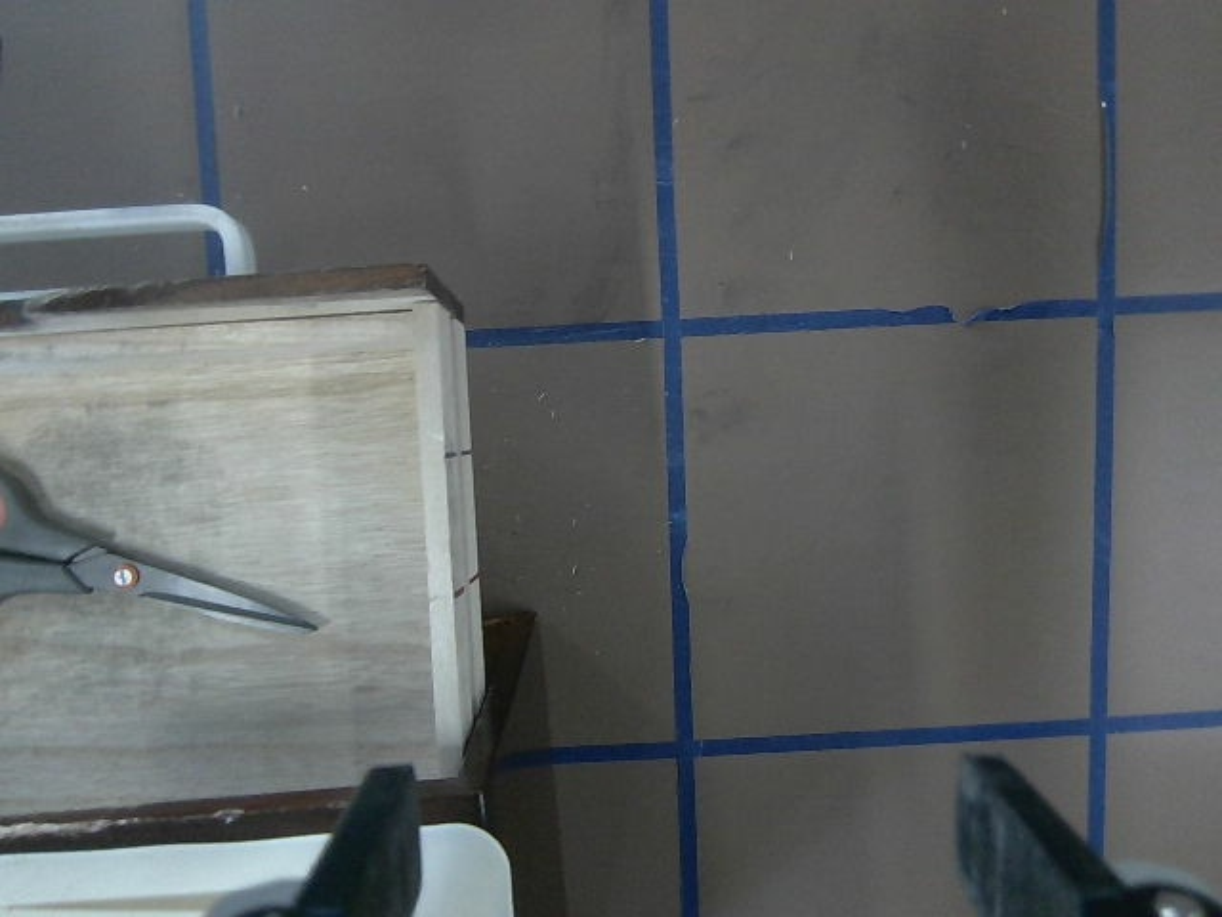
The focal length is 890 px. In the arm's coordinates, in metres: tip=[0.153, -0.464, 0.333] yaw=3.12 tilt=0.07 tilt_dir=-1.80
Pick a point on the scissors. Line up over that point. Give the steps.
Scissors: at (44, 554)
Where the gripper would land: (634, 542)
Offset right in the image ~ -0.244 m
Offset up in the image ~ 0.017 m
Image right, in the arm's axes = (cos(yaw), sin(yaw)) = (cos(3.12), sin(3.12)) = (-1.000, 0.022)
Image up, in the arm's axes = (-sin(yaw), cos(yaw)) = (-0.022, -1.000)
Move = offset right * image right + offset up * image up = -0.244 * (-1.000, 0.022) + 0.017 * (-0.022, -1.000) = (0.244, -0.022) m
Goal = tip + move = (0.153, -0.464) + (0.244, -0.022) = (0.397, -0.486) m
Length of the move = sqrt(0.244**2 + (-0.022)**2) = 0.245 m
Already lined up (within 0.02 m)? 0.245 >= 0.02, so no
